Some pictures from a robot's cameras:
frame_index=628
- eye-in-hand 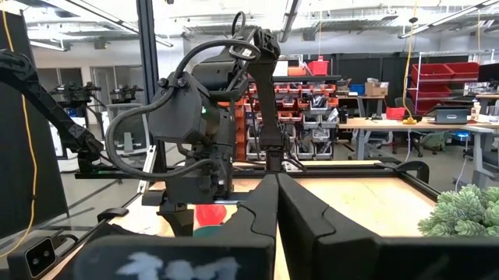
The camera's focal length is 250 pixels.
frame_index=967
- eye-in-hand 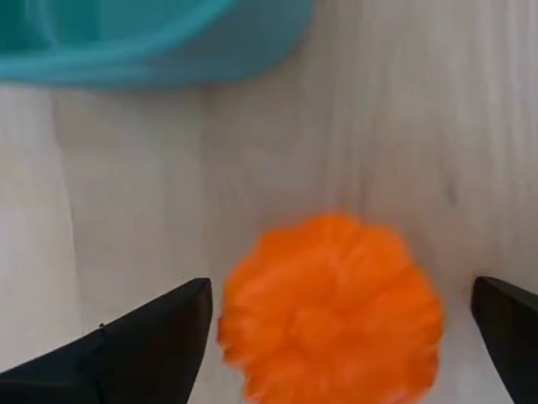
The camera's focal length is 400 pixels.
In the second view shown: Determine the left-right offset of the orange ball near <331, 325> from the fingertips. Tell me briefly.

About 0.2 inches left.

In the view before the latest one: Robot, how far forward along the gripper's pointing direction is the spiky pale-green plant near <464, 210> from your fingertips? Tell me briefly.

5.5 inches forward.

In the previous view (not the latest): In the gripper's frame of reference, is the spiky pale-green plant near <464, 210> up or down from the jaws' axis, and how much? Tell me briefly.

Shift 4.6 inches down to line up.

